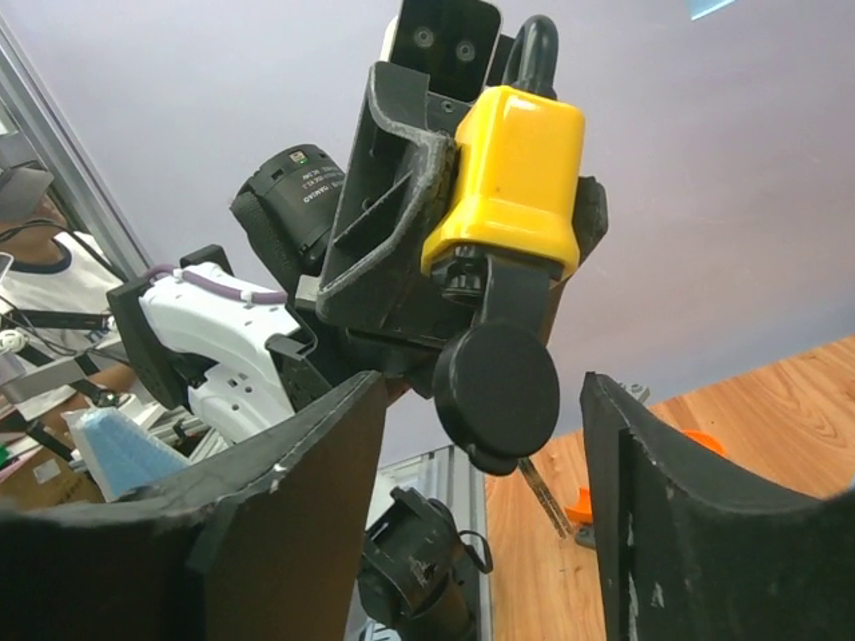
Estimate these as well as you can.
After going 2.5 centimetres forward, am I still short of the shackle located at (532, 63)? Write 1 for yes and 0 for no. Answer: 1
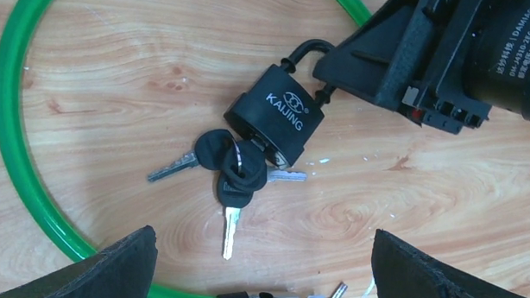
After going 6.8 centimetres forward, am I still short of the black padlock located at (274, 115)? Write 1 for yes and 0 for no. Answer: 1
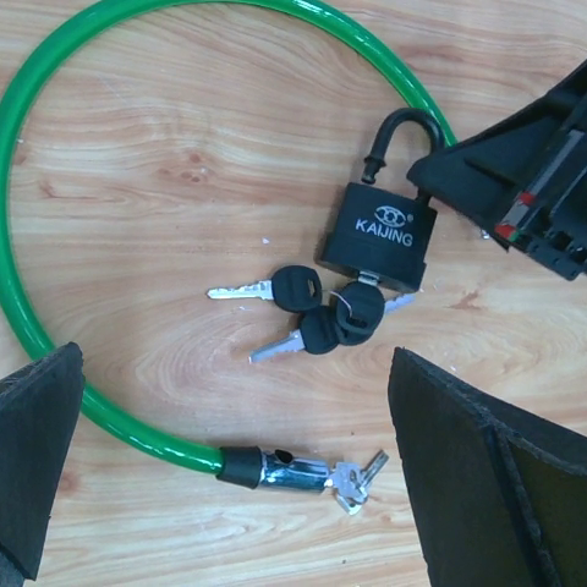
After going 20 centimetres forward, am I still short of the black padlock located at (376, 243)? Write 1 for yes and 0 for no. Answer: 0
